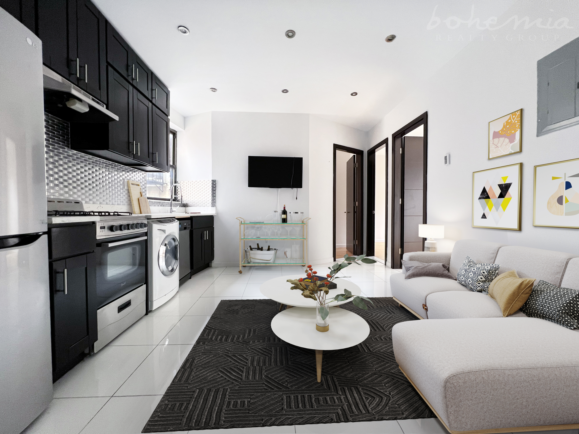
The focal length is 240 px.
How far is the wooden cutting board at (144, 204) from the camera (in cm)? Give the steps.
Endpoints: (142, 196), (146, 213)
Actual size ≈ 23.7 cm
Size in the image = √((146 - 142)² + (213 - 196)²) = 17 px
Depth = focal length × actual size / size in the image = 240 × 23.7 / 17 = 334.6 cm
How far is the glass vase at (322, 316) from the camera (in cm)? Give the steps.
Endpoints: (322, 305), (322, 331)
Actual size ≈ 16.9 cm
Size in the image = 331 - 305 = 26 px
Depth = focal length × actual size / size in the image = 240 × 16.9 / 26 = 156.0 cm
